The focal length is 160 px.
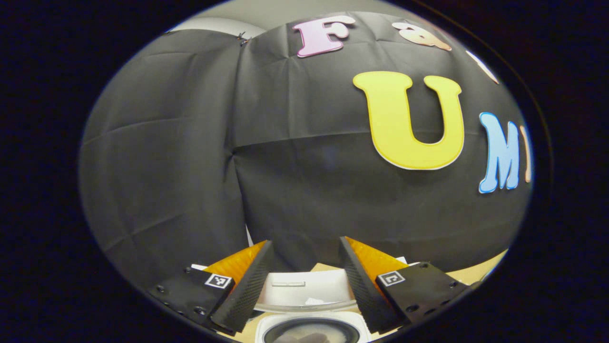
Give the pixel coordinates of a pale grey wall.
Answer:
(267,10)

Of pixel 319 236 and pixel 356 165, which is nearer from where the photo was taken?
pixel 356 165

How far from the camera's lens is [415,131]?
0.342 metres

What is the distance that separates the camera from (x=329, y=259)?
1.882ft

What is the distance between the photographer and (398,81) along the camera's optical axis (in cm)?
31.1

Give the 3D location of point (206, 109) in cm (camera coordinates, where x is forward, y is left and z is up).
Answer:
(50.9, 43.6, 32.5)

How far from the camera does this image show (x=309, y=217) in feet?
1.827

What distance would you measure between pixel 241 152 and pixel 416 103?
0.709 metres

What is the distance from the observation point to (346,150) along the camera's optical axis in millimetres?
454

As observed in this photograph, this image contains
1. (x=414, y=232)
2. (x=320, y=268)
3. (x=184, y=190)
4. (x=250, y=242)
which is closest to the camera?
(x=414, y=232)

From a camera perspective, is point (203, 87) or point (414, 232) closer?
point (414, 232)

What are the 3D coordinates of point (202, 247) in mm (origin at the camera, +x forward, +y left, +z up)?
(487, 454, -370)

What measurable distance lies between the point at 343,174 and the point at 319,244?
1.141 feet

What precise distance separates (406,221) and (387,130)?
344 mm

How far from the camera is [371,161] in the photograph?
0.426 meters

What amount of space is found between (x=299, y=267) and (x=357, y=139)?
29.08 inches

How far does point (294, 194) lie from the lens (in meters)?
0.566

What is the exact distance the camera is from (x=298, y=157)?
53.1 centimetres
